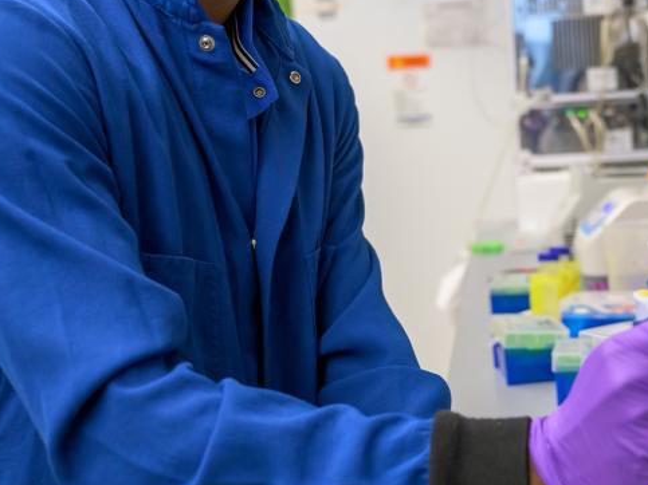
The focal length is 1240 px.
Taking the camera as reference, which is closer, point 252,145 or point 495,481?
point 495,481

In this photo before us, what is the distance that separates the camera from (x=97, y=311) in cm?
98

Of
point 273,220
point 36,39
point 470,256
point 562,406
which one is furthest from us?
point 470,256

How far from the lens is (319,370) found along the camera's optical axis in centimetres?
143

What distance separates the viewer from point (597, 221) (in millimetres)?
2588

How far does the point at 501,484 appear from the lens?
92 centimetres

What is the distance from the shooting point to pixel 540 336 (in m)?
1.91

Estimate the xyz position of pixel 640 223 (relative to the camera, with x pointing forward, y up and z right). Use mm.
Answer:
(2445, 39, 638)

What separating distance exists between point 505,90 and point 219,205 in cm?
408

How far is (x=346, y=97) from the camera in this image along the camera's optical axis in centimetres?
155

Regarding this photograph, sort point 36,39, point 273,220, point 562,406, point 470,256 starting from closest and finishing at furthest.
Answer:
point 562,406
point 36,39
point 273,220
point 470,256

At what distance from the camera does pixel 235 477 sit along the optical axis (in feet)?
3.11

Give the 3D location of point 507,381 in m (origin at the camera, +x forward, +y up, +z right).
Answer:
(1.94, -0.22, 0.29)

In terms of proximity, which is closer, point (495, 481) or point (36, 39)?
point (495, 481)

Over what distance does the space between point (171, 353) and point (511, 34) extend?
372 cm

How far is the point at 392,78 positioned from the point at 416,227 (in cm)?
64

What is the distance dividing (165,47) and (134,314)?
0.37 meters

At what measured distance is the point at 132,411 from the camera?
3.14 feet

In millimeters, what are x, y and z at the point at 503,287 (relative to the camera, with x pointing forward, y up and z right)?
(2430, -89, 354)

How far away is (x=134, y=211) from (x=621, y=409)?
0.54 meters

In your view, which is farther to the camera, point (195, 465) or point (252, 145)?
point (252, 145)

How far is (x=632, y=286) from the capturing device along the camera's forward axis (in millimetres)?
2439

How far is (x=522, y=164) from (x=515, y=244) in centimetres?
116
